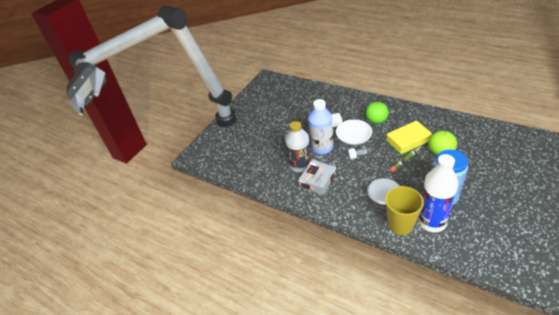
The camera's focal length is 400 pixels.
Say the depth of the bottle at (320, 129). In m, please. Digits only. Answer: 1.129
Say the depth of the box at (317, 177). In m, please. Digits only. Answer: 1.094
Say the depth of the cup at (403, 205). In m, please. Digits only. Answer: 0.986
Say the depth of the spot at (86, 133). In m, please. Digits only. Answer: 2.435
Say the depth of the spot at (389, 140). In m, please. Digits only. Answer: 1.178
